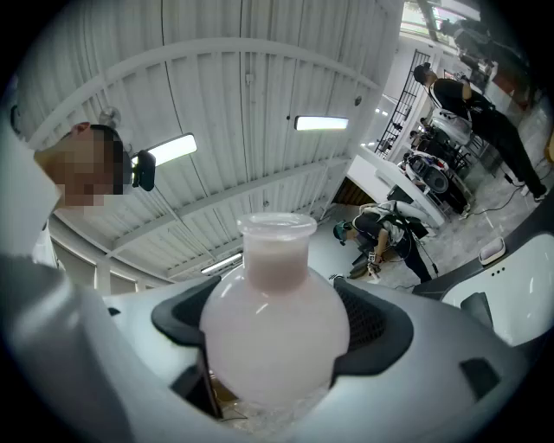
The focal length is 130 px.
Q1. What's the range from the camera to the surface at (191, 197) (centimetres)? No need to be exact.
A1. 178cm.

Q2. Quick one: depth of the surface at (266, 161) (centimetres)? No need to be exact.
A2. 205cm.

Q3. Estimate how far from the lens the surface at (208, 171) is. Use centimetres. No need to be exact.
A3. 165cm.

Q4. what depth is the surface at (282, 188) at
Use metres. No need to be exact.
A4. 2.83m.

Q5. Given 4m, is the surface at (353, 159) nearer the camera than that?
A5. Yes.

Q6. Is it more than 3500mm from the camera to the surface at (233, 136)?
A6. No.

